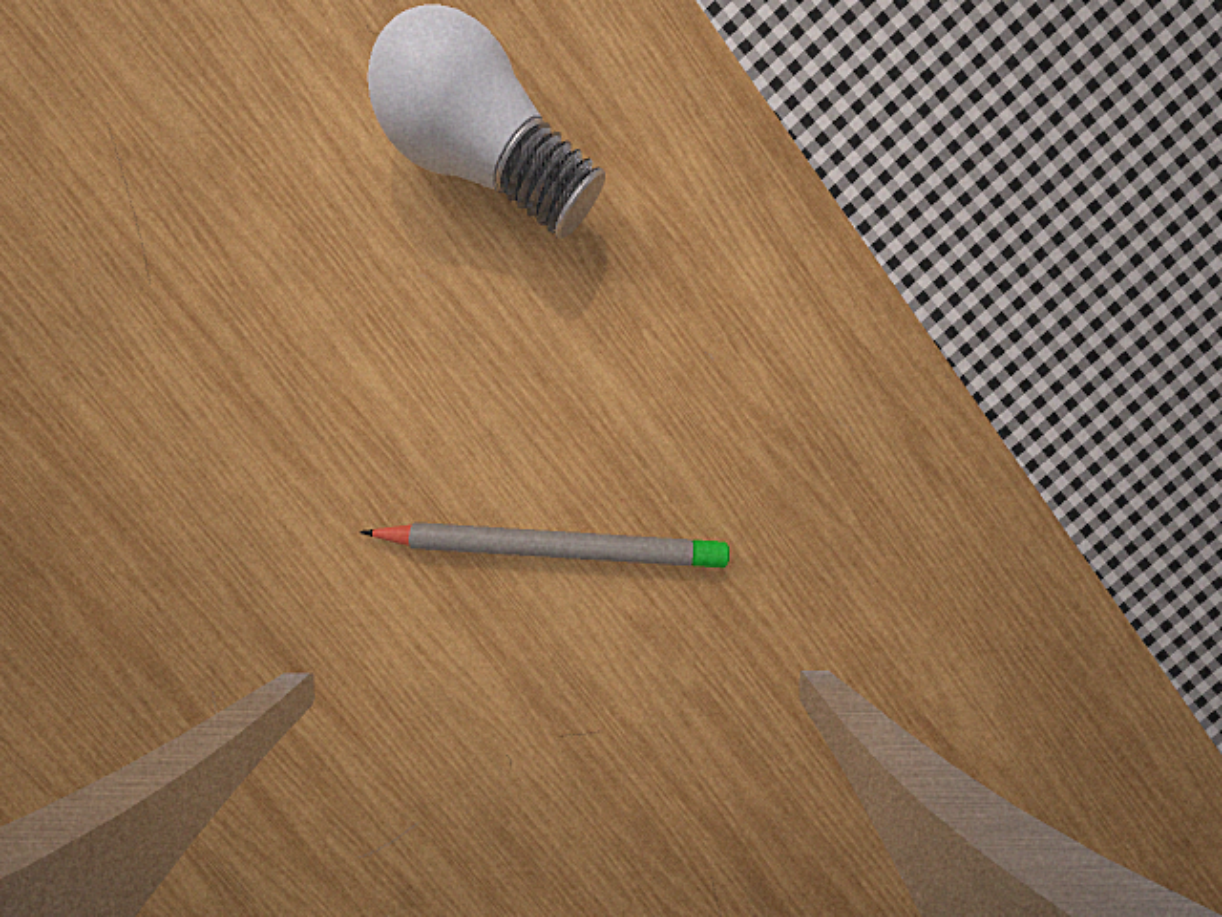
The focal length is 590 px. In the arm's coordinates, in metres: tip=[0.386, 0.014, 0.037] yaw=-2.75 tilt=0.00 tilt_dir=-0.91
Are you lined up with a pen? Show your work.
Pen: pixel (556, 543)
Where the gripper would land: (579, 561)
Error right in the image ≈ -0.007 m
Error up in the image ≈ 0.009 m
Image right, in the arm's axes = (cos(yaw), sin(yaw)) = (cos(-2.75), sin(-2.75)) = (-0.924, -0.382)
Image up, in the arm's axes = (-sin(yaw), cos(yaw)) = (0.382, -0.924)
Move = error right × image right + error up × image up = -0.007 × (-0.924, -0.382) + 0.009 × (0.382, -0.924) = (0.010, -0.006) m
Target = tip + move = (0.386, 0.014) + (0.010, -0.006) = (0.396, 0.008) m
Length of the move = √(0.010² + (-0.006)²) = 0.012 m
Lined up (within 0.02 m)? 0.012 < 0.02, so yes
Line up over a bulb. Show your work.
Bulb: pixel (474, 115)
Where the gripper would land: (579, 561)
Error right in the image ≈ -0.028 m
Error up in the image ≈ 0.142 m
Image right, in the arm's axes = (cos(yaw), sin(yaw)) = (cos(-2.75), sin(-2.75)) = (-0.924, -0.382)
Image up, in the arm's axes = (-sin(yaw), cos(yaw)) = (0.382, -0.924)
Move = error right × image right + error up × image up = -0.028 × (-0.924, -0.382) + 0.142 × (0.382, -0.924) = (0.080, -0.121) m
Target = tip + move = (0.386, 0.014) + (0.080, -0.121) = (0.466, -0.107) m
Length of the move = √(0.080² + (-0.121)²) = 0.145 m
Lined up already (within 0.02 m)? 0.145 ≥ 0.02, so no
